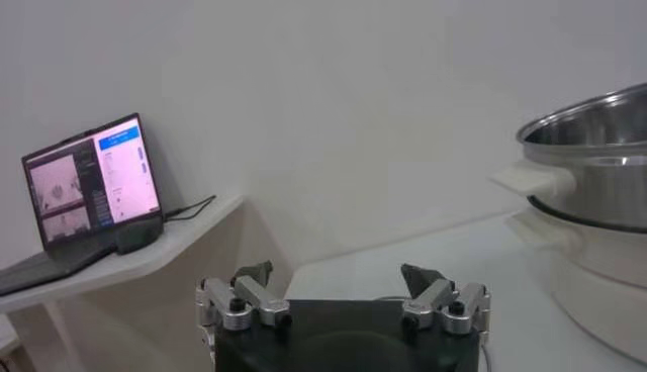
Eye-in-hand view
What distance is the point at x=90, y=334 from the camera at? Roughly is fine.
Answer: Roughly 37 inches.
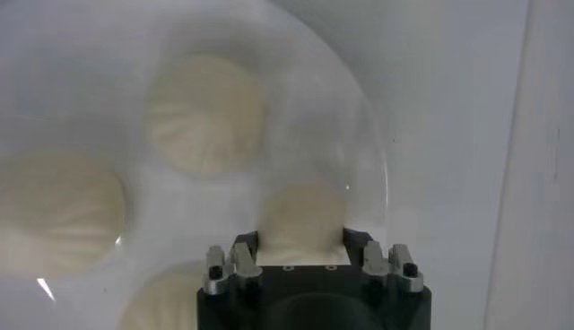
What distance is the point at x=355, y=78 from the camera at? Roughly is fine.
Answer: Roughly 10 inches.
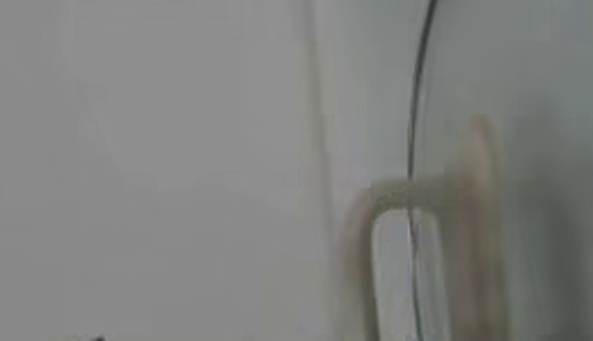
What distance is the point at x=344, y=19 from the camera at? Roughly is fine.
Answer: Roughly 20 inches.
